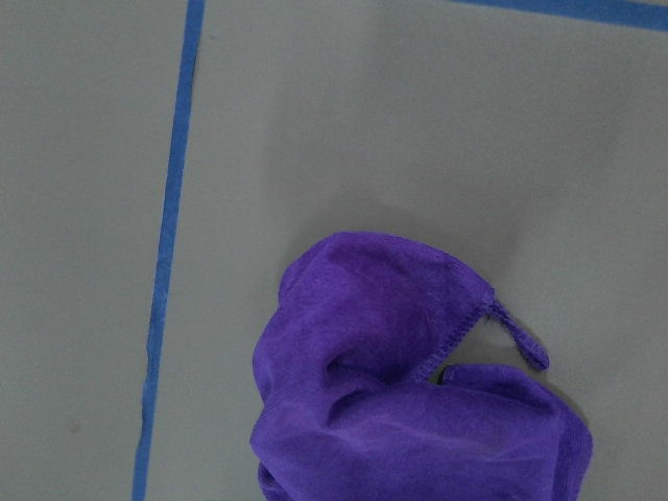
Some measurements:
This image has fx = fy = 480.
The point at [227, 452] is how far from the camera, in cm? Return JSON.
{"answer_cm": 30.1}

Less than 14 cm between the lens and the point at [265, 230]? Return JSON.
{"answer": false}

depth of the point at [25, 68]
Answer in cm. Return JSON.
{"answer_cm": 28.1}

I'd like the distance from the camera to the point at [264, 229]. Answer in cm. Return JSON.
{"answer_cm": 26.7}

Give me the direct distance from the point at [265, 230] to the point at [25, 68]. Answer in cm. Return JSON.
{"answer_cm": 17.2}

